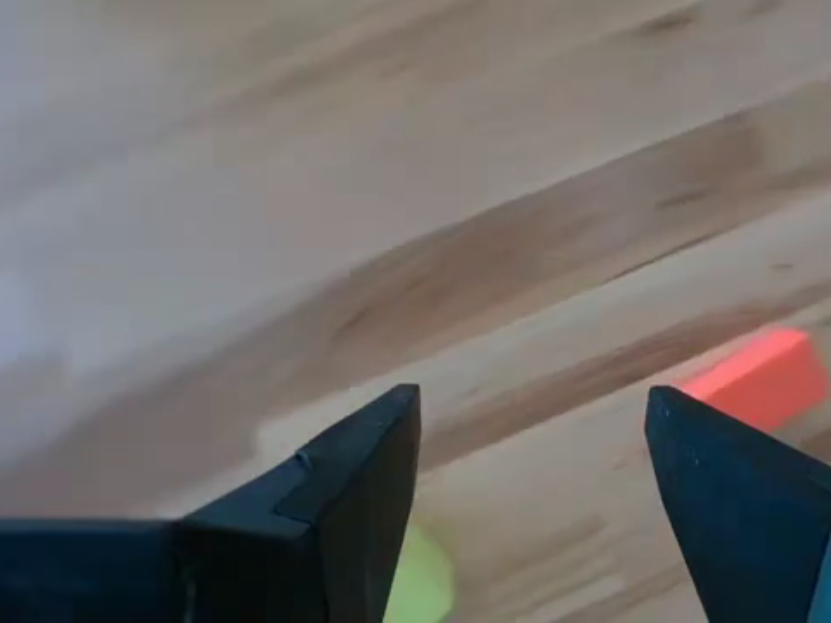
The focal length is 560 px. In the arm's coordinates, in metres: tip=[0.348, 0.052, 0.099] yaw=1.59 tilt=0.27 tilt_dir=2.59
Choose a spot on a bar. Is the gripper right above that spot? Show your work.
Bar: at (762, 376)
Spot straight below the gripper: (477, 330)
Offset right in the picture ≈ 0.114 m
Offset up in the picture ≈ -0.020 m
Picture right, in the arm's axes = (cos(yaw), sin(yaw)) = (cos(1.59), sin(1.59)) = (-0.019, 1.000)
Picture up, in the arm's axes = (-sin(yaw), cos(yaw)) = (-1.000, -0.019)
Move = offset right × picture right + offset up × picture up = 0.114 × (-0.019, 1.000) + (-0.020) × (-1.000, -0.019) = (0.018, 0.114) m
New position = tip + move = (0.348, 0.052) + (0.018, 0.114) = (0.366, 0.166) m
Distance to move = √(0.018² + 0.114²) = 0.115 m
Lined up (within 0.02 m)? 0.115 ≥ 0.02, so no
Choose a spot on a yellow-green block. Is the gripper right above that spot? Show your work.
Yellow-green block: at (425, 582)
Spot straight below the gripper: (477, 330)
Offset right in the picture ≈ -0.023 m
Offset up in the picture ≈ -0.103 m
Picture right, in the arm's axes = (cos(yaw), sin(yaw)) = (cos(1.59), sin(1.59)) = (-0.019, 1.000)
Picture up, in the arm's axes = (-sin(yaw), cos(yaw)) = (-1.000, -0.019)
Move = offset right × picture right + offset up × picture up = -0.023 × (-0.019, 1.000) + (-0.103) × (-1.000, -0.019) = (0.103, -0.021) m
New position = tip + move = (0.348, 0.052) + (0.103, -0.021) = (0.451, 0.031) m
Distance to move = √(0.103² + (-0.021)²) = 0.105 m
Lined up (within 0.02 m)? 0.105 ≥ 0.02, so no
